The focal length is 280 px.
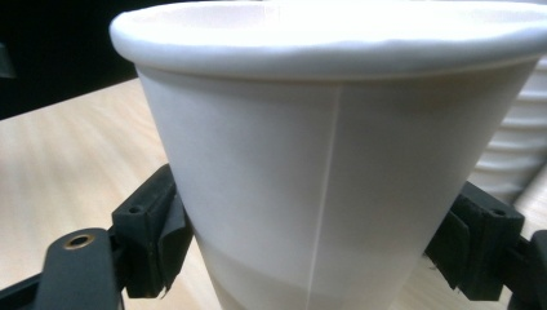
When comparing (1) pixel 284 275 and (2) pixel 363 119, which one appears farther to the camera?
(1) pixel 284 275

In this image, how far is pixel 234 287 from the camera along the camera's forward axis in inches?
2.87

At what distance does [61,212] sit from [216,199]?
0.268 m

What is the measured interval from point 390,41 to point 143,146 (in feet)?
1.104

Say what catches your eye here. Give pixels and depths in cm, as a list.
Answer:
- cup (323,160): 4.2 cm

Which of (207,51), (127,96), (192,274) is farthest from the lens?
(127,96)

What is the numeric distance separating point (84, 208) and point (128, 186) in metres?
0.040

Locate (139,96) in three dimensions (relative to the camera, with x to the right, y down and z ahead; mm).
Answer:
(-208, -91, 437)

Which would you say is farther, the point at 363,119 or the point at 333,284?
the point at 333,284

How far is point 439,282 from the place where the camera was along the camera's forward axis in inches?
7.17

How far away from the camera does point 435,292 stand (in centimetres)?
17.7

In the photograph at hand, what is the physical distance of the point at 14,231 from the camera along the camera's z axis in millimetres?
235

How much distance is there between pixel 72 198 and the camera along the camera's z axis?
0.864 ft

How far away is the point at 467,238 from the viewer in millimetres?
68

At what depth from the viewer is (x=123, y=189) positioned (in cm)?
26.9

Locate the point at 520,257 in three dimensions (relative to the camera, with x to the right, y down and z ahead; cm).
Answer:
(5.6, 2.3, 6.3)

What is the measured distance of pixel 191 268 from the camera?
20.0 centimetres

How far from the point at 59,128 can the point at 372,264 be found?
0.438m
